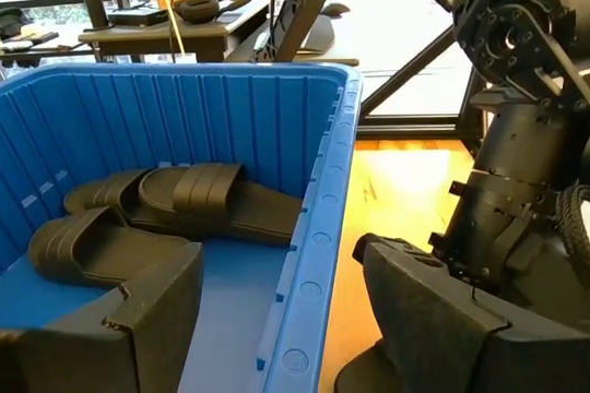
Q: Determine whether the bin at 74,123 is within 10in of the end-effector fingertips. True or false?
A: False.
